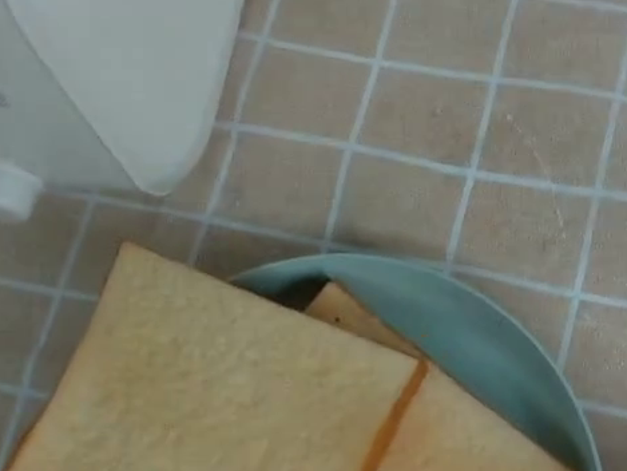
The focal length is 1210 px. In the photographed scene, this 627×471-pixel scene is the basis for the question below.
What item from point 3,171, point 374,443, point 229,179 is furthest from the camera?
point 229,179

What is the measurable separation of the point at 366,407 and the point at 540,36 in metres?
0.17

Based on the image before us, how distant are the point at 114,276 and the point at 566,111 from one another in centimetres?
17.9

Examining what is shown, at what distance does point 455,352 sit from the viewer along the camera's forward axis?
42.4 cm

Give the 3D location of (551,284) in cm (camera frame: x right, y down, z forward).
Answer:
(8.6, 1.8, 43.5)

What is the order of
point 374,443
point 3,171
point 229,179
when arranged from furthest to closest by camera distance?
1. point 229,179
2. point 3,171
3. point 374,443

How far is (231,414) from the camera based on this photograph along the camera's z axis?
1.334 feet

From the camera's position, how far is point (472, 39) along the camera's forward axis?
0.48m

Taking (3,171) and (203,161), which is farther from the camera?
(203,161)

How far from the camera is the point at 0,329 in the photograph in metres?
0.48

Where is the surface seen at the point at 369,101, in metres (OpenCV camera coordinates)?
(0.022, -0.053, 0.476)

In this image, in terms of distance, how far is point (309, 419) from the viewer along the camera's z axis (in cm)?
40.1

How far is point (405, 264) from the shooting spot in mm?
428

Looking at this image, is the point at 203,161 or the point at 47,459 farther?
the point at 203,161

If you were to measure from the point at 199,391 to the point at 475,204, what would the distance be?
0.12 metres

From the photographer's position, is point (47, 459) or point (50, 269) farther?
point (50, 269)

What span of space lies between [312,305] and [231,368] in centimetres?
3.9

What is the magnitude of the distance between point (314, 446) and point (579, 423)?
0.09 meters

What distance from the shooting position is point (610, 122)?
45.1 cm

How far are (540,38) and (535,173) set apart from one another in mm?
57

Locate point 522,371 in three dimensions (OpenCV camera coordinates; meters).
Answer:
(0.072, 0.047, 0.417)

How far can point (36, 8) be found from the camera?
0.34 m

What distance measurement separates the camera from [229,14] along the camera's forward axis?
0.45m
